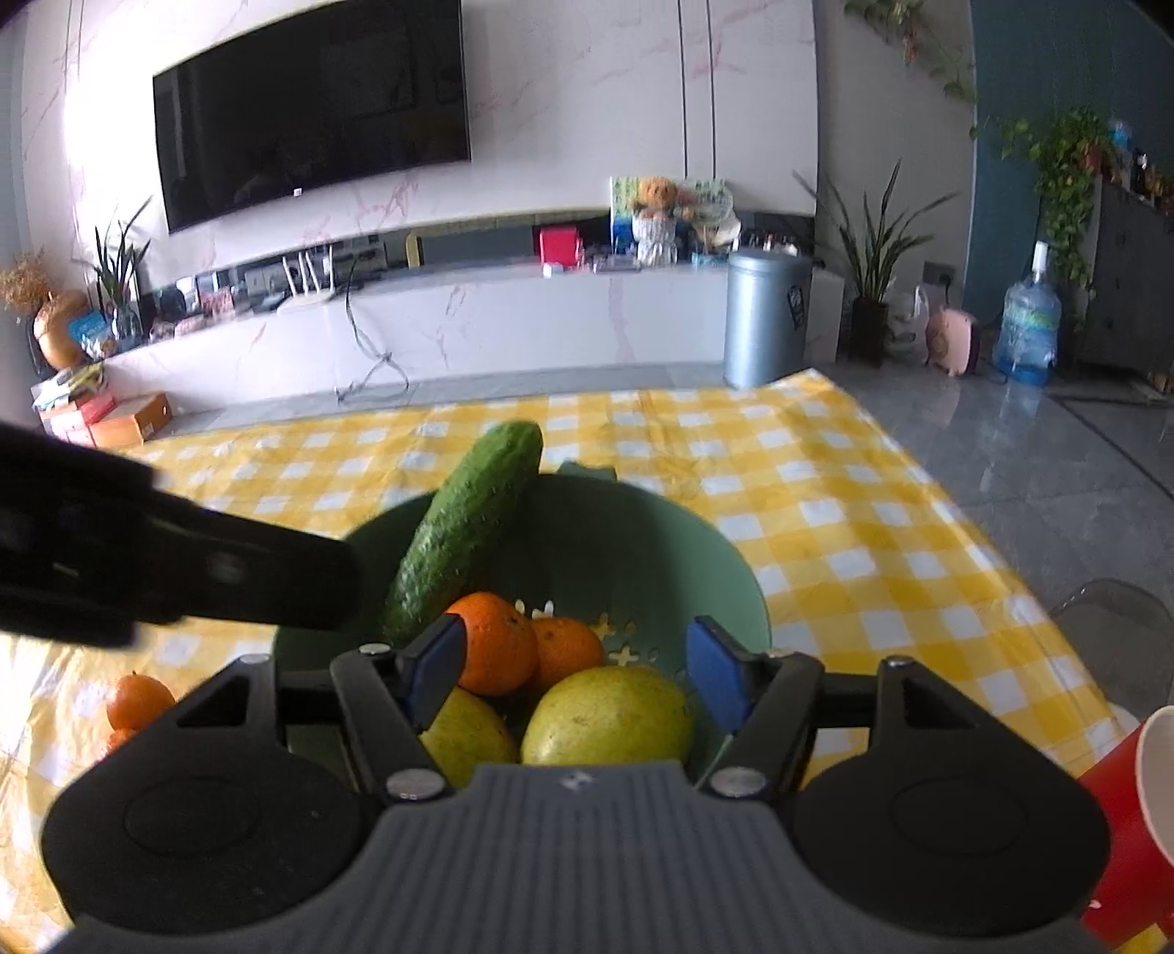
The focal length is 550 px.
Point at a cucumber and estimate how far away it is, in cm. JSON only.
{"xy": [465, 529], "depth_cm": 24.0}
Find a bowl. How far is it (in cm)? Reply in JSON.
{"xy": [660, 543], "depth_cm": 26.4}
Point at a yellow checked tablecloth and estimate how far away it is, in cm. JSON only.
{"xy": [844, 529], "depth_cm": 34.1}
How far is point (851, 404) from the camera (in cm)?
52.2
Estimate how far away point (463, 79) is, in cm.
132.4
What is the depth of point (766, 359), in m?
1.480
